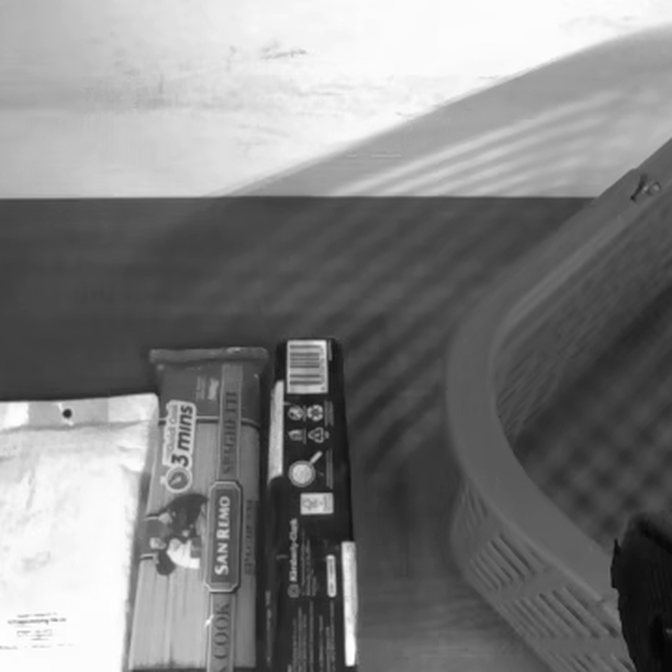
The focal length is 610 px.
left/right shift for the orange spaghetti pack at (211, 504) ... 8 cm left
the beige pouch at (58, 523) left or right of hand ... Left
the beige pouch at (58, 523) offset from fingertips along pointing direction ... 28 cm
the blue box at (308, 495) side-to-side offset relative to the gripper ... 1 cm left
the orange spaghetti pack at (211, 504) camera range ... 46 cm
